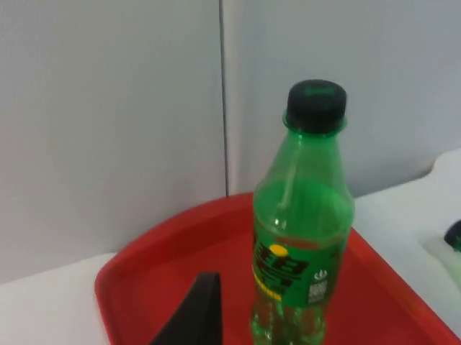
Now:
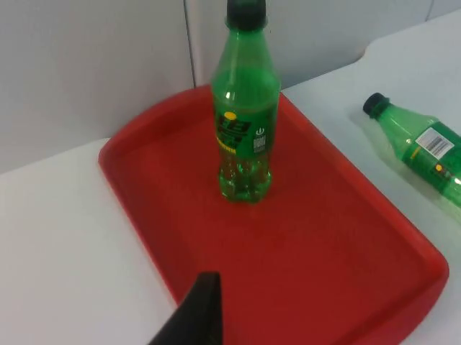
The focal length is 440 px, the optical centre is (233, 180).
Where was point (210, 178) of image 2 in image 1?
[239, 320]
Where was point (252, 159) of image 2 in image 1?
[302, 307]
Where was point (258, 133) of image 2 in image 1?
[317, 277]
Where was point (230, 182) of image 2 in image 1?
[266, 333]
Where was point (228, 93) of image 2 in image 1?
[278, 219]
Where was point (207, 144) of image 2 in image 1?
[237, 270]
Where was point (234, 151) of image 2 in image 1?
[279, 297]
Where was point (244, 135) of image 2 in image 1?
[296, 279]
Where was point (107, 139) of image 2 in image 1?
[112, 255]
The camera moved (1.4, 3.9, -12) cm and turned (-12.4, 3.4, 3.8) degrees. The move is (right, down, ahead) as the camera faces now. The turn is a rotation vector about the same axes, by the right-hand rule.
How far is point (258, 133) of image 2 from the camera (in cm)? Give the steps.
Same point in image 1: (317, 277)
Lens distortion: small
Corrected for the turn = (317, 277) rotated by (12.4, -3.4, -3.8) degrees = (292, 175)
Parallax in y = 175 - 133 = 42 px
Pixels from centre = 175 - 180 = -5 px
Depth = (focal length * move down - pixels from centre * move ahead) / parallax = (440 * 3.9 - (-5) * (-12)) / 42 = (1716 - 60) / 42 = 1656 / 42 = 39.4 cm
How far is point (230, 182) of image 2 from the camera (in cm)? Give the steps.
Same point in image 1: (266, 333)
Lens distortion: small
Corrected for the turn = (266, 333) rotated by (12.4, -3.4, -3.8) degrees = (245, 230)
Parallax in y = 230 - 182 = 48 px
Pixels from centre = 230 - 180 = 50 px
Depth = (focal length * move down - pixels from centre * move ahead) / parallax = (440 * 3.9 - 50 * (-12)) / 48 = (1716 - (-600)) / 48 = 2316 / 48 = 48.2 cm
